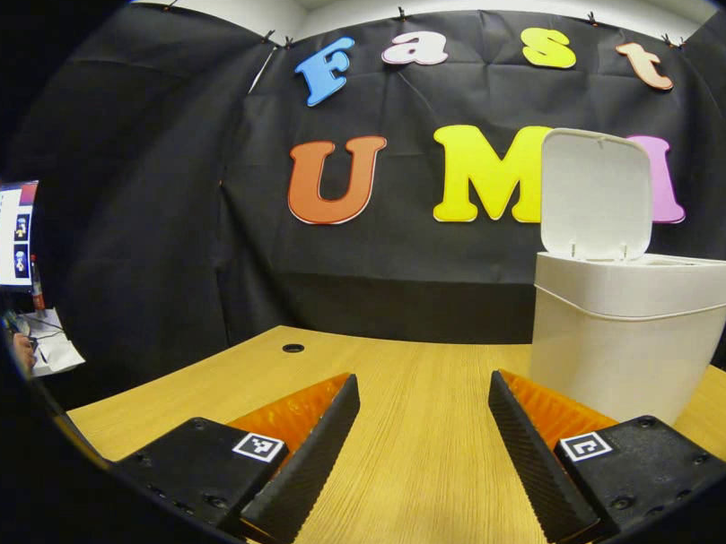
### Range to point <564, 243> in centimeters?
27.9

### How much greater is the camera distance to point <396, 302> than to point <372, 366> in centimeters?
15.3

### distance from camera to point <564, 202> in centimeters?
27.0

